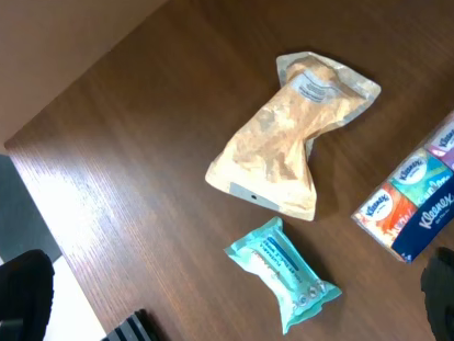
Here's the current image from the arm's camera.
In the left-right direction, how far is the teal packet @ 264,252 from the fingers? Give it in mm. right 15 mm
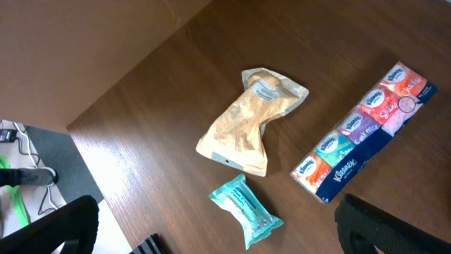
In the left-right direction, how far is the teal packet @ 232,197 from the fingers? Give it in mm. right 12 mm
